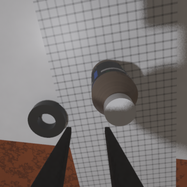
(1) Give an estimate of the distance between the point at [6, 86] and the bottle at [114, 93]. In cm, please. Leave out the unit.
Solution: 21.2
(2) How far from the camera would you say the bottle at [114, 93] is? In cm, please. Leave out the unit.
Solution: 17.7
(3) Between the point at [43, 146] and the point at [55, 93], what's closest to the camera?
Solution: point at [55, 93]
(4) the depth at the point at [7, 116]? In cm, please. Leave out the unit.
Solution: 31.9
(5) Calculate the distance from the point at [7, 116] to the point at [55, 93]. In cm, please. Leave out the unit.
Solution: 10.7
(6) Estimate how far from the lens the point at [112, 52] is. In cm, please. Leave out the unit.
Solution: 27.8
